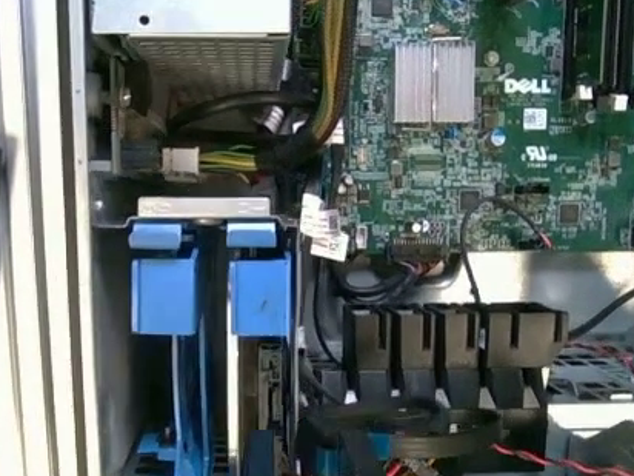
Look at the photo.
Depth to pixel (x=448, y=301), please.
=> Approx. 0.373 meters.
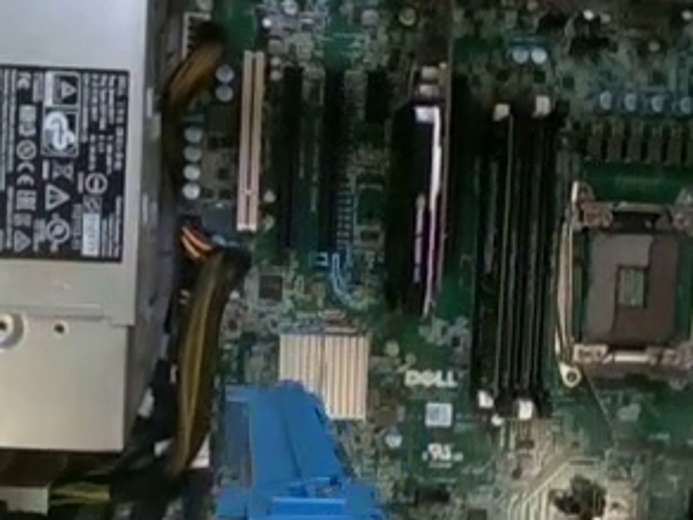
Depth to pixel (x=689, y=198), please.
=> Approx. 0.499 meters.
